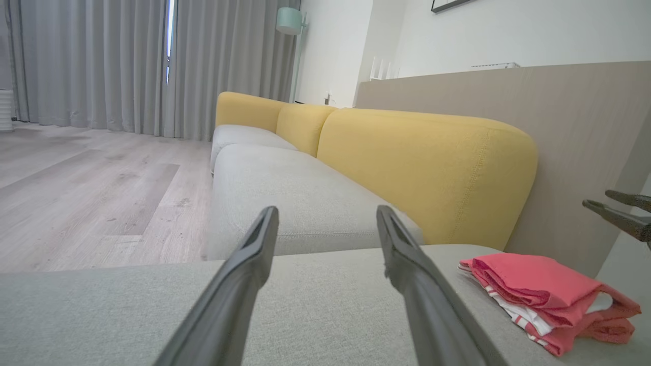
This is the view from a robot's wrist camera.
Depth reading at the seat near 315,304 (mm)? A rough figure will do. Say it as you would aloud. two hundred eighty-one millimetres
Is the distance from the camera to the yellow backrest near 422,168 smaller than the distance from the camera to the garment near 529,279? no
Can you estimate how far the garment near 529,279 is from the seat near 315,304 (mm)? A rough figure will do. Say it as you would aloud. two hundred eighty-five millimetres
How far is the surface at 309,240 from where the picture was taken (mm)? A rough figure will do. Say it as you would aloud. five hundred fifty-three millimetres
How far does the surface at 317,97 lie from the point of view of this shot (mm)? A rough figure will do. Say it as you would aloud. two thousand four hundred eighty-seven millimetres
How far apart, point to point, are the yellow backrest near 422,168 and the surface at 442,22 (mm)? A rough figure will do. Say it as you would aloud. one thousand two hundred twenty-one millimetres
Find out if the surface at 288,146 is farther than 1000 millimetres from the camera yes
